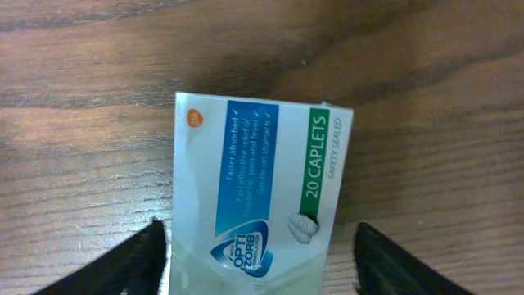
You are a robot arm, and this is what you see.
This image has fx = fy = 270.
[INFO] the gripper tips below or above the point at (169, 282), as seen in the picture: Above.
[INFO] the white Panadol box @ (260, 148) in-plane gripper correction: 0.1 centimeters to the right / 4.3 centimeters up.
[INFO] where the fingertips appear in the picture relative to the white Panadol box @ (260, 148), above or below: Below.
